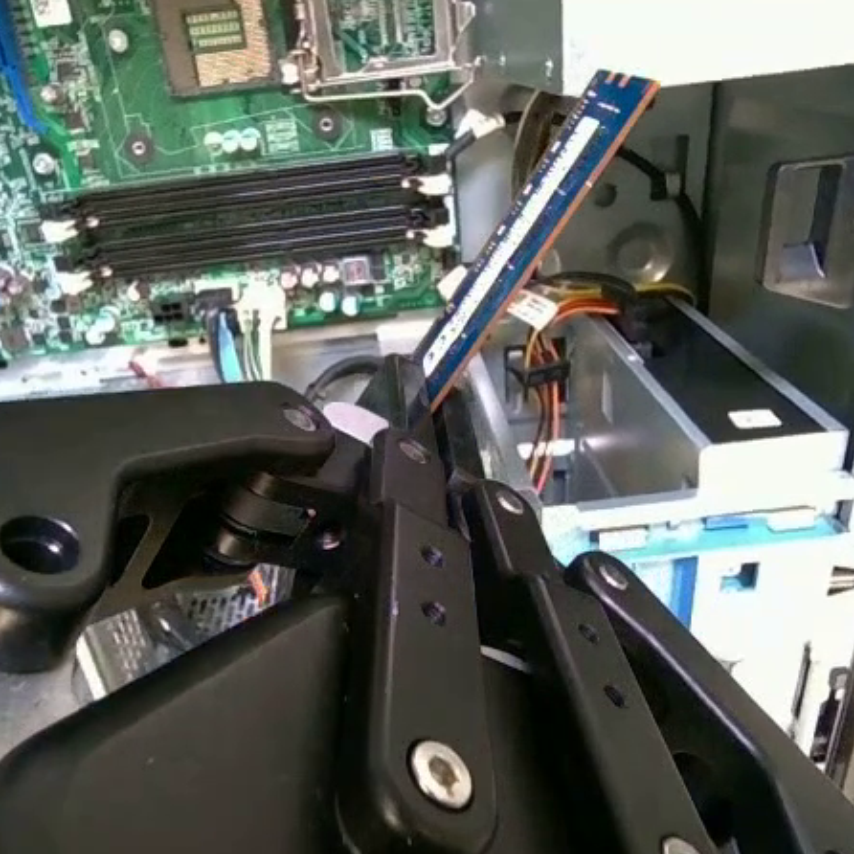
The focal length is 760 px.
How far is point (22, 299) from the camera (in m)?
0.327
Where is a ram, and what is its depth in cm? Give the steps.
Position in the image: (548, 215)
Opposite edges: (423, 376), (631, 75)
Apparent size = √((631 − 423)² + (376 − 75)²) = 366 px
Physical size ≈ 6.8 cm
Depth = focal length × physical size ÷ apparent size = 760 × 6.8 ÷ 366 = 14.1 cm
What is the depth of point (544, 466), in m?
0.360
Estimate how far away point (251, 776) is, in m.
0.062
